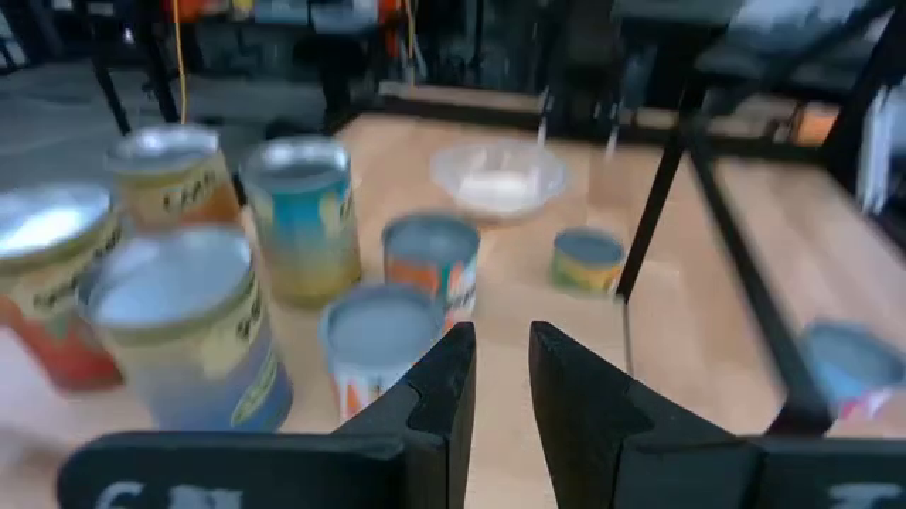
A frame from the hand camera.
Is the statement 'the orange can at 164,161 is to the left of the gripper, as the camera sees it' false or true?
Answer: true
To correct an aim that landed on the blue-and-yellow can at 297,181 when the carrot can at 61,232 was the target, which way in the image should it move, left or right?
Answer: left
If the blue-and-yellow can at 297,181 is going to bump into the carrot can at 61,232 by moving sideways, it has to move which way in the picture, left or right?
Answer: left
